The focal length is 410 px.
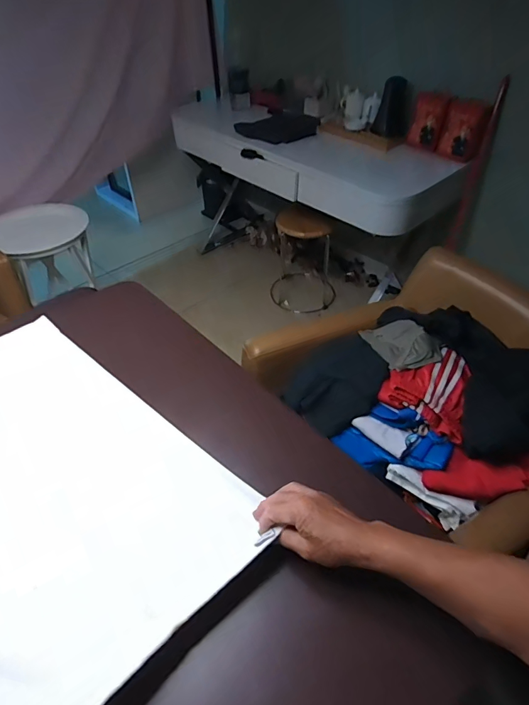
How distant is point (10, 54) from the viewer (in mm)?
1675

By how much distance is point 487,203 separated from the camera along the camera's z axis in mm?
1580

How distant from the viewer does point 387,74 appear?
5.601 feet

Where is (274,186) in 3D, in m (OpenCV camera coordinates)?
(0.040, -0.684, 1.712)

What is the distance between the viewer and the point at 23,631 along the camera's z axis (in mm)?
500

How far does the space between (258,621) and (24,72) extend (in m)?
2.195

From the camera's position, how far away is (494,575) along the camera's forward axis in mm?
406

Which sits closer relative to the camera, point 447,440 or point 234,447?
point 234,447

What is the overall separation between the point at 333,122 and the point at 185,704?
1.975 metres

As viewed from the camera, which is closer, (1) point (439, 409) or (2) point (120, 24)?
(1) point (439, 409)

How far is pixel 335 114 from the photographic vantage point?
6.306 ft

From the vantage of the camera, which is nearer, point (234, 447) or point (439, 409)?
point (234, 447)

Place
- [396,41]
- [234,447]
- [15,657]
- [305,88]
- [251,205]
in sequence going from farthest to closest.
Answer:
[251,205], [305,88], [396,41], [234,447], [15,657]

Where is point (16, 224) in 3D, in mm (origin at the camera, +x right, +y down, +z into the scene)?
(-1024, -531, 1711)

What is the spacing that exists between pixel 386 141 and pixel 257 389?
1.359 m

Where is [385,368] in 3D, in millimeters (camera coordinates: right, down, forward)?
(259, 34, 888)

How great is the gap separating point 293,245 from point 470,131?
1.014 meters

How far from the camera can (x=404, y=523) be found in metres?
0.570

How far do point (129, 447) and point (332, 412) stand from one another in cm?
43.4

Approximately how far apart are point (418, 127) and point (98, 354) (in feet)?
5.102

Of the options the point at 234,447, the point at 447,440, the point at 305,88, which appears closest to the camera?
the point at 234,447

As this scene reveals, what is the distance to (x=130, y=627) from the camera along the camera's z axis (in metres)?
0.507

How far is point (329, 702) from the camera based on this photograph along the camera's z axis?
472 millimetres
